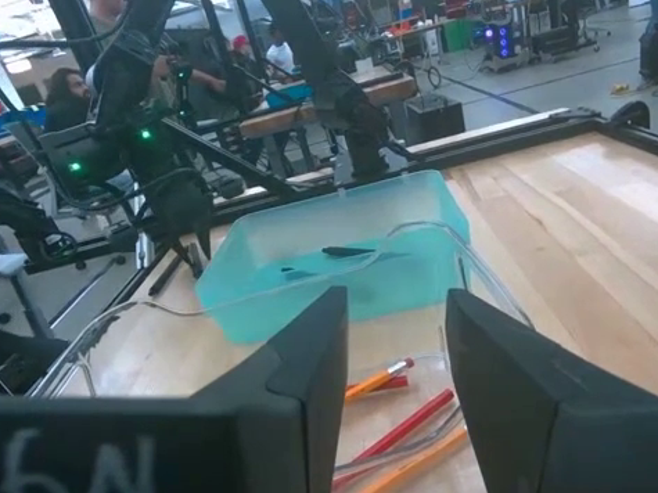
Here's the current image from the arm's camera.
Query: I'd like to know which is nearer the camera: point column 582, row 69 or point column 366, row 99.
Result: point column 366, row 99
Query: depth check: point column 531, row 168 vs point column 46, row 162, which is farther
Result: point column 531, row 168
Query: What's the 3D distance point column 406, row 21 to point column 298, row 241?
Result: approx. 4.221 m
